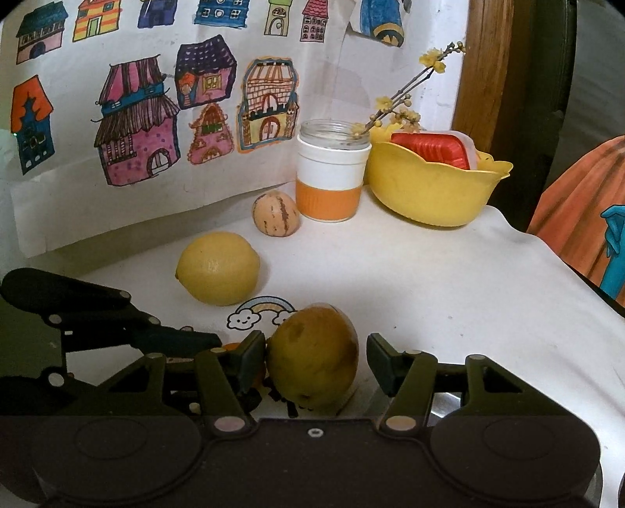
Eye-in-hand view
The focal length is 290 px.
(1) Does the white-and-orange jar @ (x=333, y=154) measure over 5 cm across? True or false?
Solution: true
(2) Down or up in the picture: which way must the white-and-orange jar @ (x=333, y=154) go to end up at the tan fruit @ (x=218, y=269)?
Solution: down
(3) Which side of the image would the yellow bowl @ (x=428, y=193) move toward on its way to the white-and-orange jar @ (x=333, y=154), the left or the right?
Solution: left
